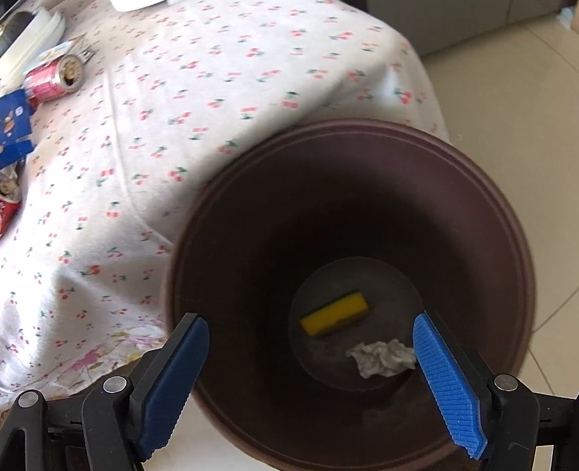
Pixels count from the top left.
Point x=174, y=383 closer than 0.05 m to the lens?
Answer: No.
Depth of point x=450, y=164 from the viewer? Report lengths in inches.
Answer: The camera is 7.2 in from point x=450, y=164.
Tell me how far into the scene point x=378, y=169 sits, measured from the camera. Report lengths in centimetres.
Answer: Depth: 23.5 cm.
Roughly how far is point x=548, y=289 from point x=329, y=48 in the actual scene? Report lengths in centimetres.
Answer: roughly 46.9 cm
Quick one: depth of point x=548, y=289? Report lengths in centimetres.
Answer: Estimated at 35.1 cm.
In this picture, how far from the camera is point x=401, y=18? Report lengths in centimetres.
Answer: Close to 39.9 cm.
